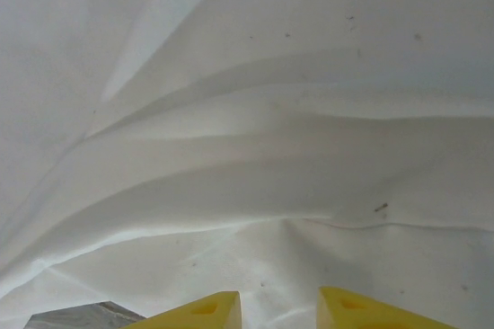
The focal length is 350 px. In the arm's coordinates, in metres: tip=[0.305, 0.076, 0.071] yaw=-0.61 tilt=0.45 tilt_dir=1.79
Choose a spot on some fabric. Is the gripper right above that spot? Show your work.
Fabric: pixel (267, 128)
Spot straight below the gripper: (324, 238)
Gap right in the picture: about -0.023 m
Gap up in the picture: about 0.046 m
Picture right, in the arm's axes = (cos(yaw), sin(yaw)) = (cos(-0.61), sin(-0.61)) = (0.820, -0.573)
Picture up, in the arm's axes = (-sin(yaw), cos(yaw)) = (0.573, 0.820)
Move = gap right * picture right + gap up * picture up = -0.023 * (0.820, -0.573) + 0.046 * (0.573, 0.820) = (0.007, 0.051) m
Target = tip + move = (0.305, 0.076) + (0.007, 0.051) = (0.312, 0.127) m
Distance to move = sqrt(0.007^2 + 0.051^2) = 0.051 m
Lined up (within 0.02 m)? 0.051 >= 0.02, so no
